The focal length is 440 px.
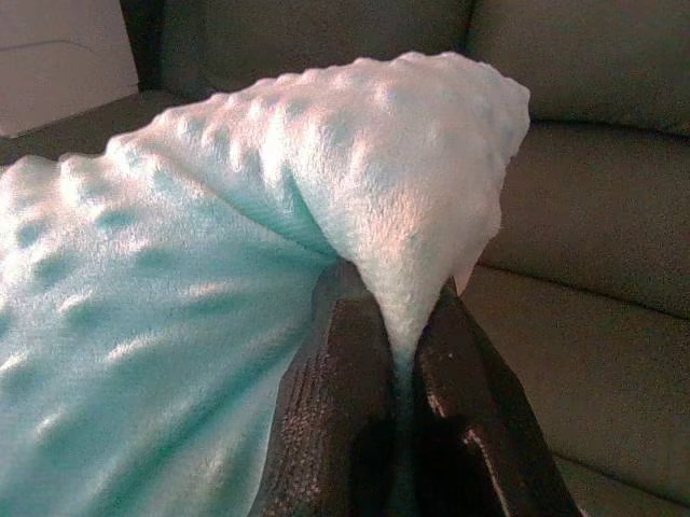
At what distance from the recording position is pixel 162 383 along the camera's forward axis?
8.5 centimetres

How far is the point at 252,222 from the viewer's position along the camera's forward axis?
0.341ft

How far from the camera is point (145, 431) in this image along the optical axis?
3.13 inches

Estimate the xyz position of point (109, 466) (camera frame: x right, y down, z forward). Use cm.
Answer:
(-4.1, 3.7, 7.6)

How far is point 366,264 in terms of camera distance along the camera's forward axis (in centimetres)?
8.0

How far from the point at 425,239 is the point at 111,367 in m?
0.065

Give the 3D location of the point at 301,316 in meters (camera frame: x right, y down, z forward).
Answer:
(-0.010, 0.014, 0.099)

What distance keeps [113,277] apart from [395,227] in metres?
0.063

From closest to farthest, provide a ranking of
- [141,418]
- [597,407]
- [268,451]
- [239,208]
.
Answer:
[268,451] → [141,418] → [239,208] → [597,407]

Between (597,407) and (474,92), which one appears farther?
(597,407)

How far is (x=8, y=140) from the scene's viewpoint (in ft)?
2.331

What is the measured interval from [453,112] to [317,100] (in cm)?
3.6

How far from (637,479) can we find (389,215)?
0.528 metres

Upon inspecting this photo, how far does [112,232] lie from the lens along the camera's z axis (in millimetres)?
103

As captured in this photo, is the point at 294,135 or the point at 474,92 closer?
the point at 294,135

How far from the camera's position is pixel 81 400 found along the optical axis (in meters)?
0.081

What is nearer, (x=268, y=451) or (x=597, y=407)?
(x=268, y=451)

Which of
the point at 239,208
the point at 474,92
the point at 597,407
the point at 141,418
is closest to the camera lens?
the point at 141,418

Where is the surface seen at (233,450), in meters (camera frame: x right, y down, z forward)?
(-0.020, 0.035, 0.078)

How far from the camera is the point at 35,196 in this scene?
4.63 inches

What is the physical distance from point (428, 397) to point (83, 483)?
0.061m

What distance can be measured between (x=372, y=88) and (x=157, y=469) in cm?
10.0

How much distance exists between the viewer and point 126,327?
9.0cm
